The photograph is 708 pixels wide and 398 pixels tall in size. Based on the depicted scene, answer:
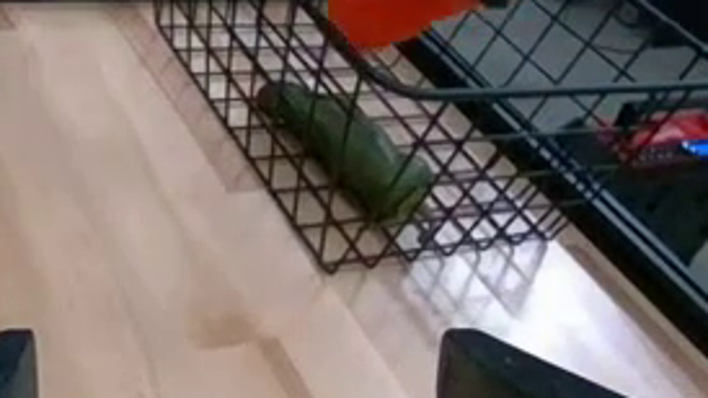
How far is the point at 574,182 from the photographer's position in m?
0.54

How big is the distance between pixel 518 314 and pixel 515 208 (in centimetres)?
9.3

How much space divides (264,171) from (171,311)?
0.13 m

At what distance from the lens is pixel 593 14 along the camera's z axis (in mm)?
3225

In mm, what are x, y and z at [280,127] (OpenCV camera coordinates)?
(-46, -42, 508)

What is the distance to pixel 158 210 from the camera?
1.372 feet

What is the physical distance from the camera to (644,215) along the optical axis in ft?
5.71

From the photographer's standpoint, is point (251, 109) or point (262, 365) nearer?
point (262, 365)

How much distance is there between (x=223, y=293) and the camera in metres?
0.39

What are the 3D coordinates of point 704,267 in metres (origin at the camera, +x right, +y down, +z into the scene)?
(0.800, 0.164, 2.178)

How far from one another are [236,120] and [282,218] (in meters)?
0.09

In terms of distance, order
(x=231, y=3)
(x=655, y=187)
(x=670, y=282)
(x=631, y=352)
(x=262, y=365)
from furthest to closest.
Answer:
(x=655, y=187) > (x=231, y=3) > (x=670, y=282) > (x=631, y=352) > (x=262, y=365)

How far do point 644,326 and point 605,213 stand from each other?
0.238 feet

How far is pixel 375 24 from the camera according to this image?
1.554 ft

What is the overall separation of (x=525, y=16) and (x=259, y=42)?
99.14 inches

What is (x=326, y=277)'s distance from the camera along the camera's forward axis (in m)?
0.42

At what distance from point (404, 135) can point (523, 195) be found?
80 mm

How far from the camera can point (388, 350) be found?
40.1cm

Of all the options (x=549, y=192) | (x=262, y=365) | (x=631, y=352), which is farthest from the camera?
(x=549, y=192)

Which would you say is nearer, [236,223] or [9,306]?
[9,306]

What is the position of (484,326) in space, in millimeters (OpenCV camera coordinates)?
(62, 64, 438)

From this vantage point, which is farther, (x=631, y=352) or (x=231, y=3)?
(x=231, y=3)

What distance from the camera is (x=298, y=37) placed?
61.4 centimetres
